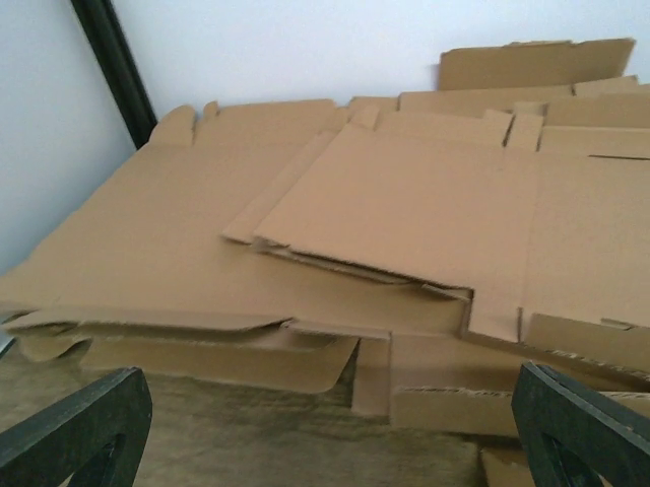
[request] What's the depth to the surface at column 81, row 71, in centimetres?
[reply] Close to 42.0 centimetres.
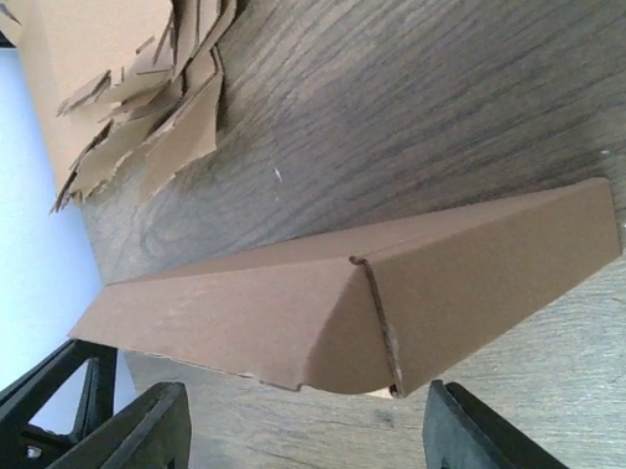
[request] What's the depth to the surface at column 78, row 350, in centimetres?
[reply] Close to 23.7 centimetres.
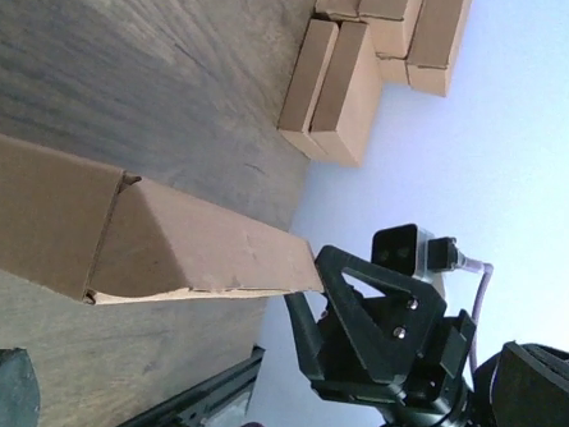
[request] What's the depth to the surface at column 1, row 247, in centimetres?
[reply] Close to 11.4 centimetres.
